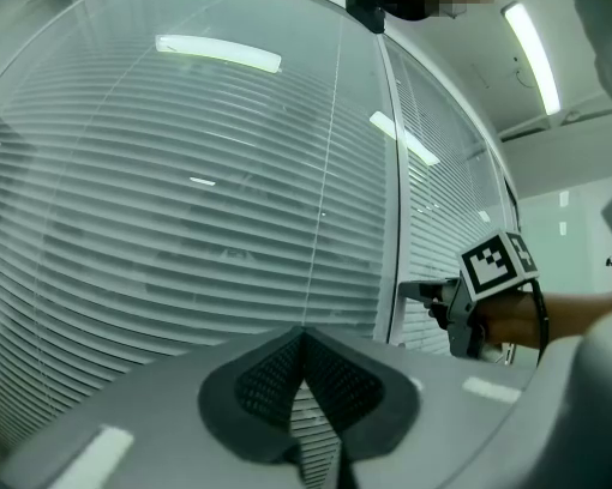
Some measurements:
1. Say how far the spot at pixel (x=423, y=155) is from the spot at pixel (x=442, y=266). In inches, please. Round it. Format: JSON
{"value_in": 13}
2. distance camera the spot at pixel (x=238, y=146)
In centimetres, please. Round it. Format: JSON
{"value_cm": 24}
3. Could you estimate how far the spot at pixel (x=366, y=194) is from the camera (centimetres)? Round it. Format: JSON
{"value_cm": 33}
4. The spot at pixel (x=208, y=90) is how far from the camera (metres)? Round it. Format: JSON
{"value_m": 0.22}
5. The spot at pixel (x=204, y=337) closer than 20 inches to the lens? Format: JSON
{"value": true}
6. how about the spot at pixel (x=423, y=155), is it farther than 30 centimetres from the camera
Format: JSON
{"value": true}
